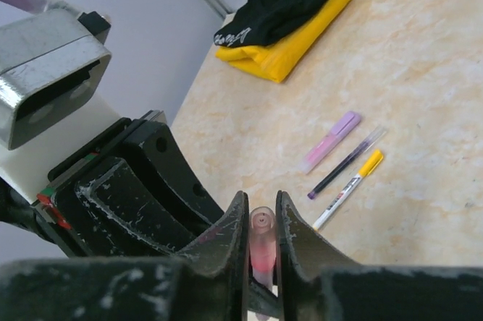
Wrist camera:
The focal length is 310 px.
To line the gripper up with the pink cap located at (347,123), it needs to move 0.111 m to the right.
Moving straight along its axis, the tool tip reaches the level of the pink cap located at (347,123) after 0.248 m.
